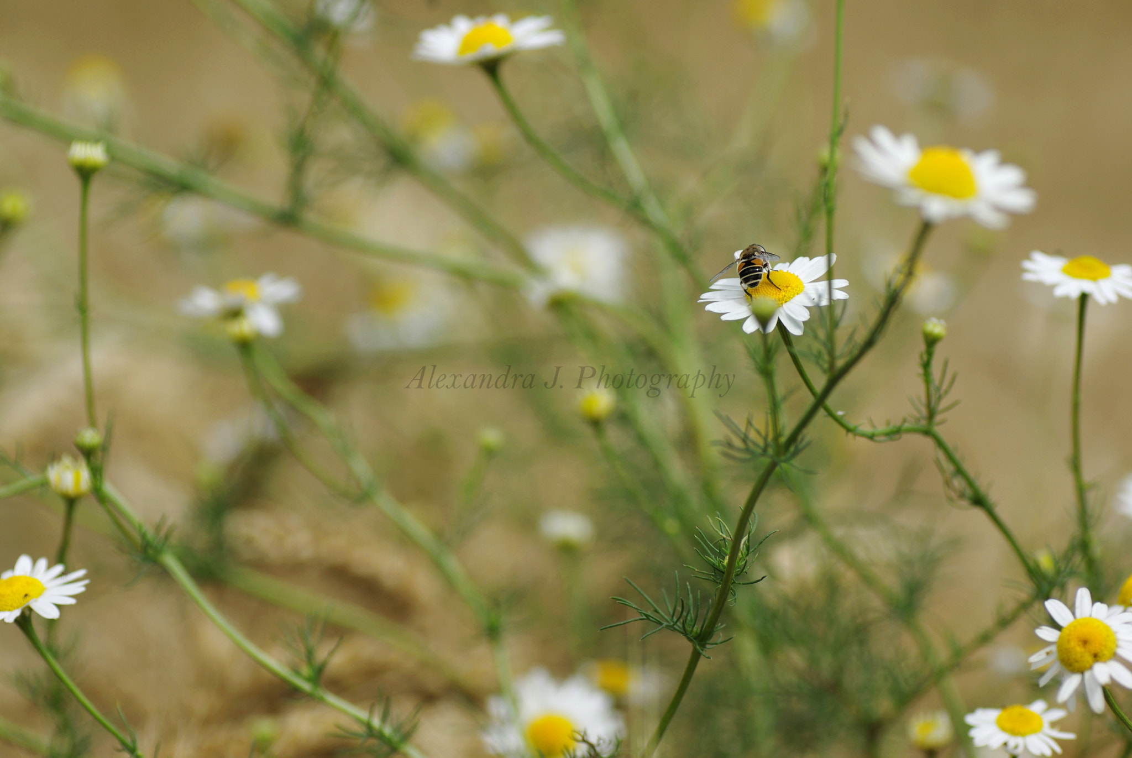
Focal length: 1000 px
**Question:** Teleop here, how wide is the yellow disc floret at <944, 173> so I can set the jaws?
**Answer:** 1.0 centimetres

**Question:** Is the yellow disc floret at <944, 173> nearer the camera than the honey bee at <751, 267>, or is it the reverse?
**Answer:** the honey bee

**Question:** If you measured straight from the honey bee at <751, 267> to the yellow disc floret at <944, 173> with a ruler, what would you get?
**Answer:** 4.5 centimetres

